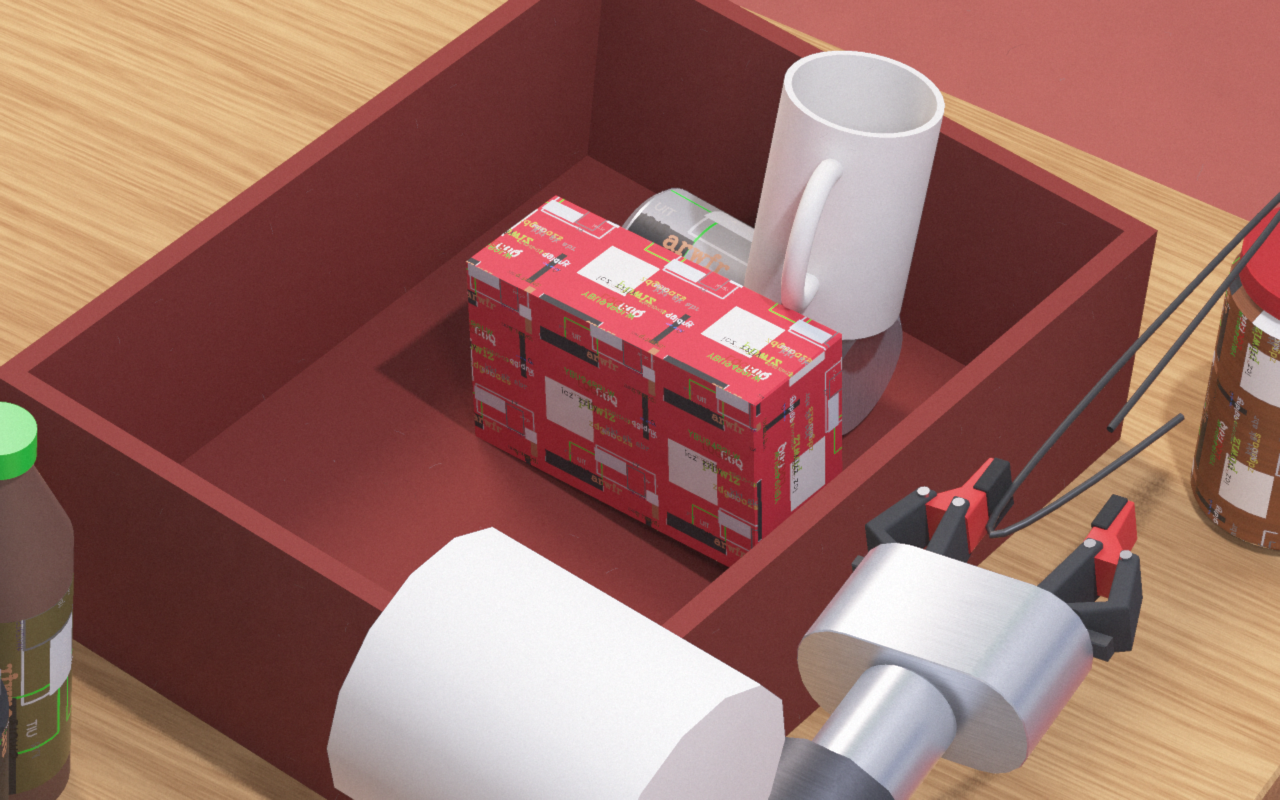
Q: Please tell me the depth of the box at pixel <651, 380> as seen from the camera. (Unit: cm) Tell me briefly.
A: Somewhere near 238cm.
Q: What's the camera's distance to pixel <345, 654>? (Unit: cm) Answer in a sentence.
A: The camera is 225cm from pixel <345, 654>.
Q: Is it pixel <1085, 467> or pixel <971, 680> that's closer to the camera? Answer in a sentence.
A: Pixel <971, 680> is closest.
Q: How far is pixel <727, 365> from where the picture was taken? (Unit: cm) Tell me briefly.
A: 236cm or so.
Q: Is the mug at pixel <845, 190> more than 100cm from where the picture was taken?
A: Yes
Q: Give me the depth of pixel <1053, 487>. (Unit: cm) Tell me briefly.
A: 247cm.
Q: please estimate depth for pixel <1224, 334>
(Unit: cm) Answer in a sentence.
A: Its depth is about 242cm.
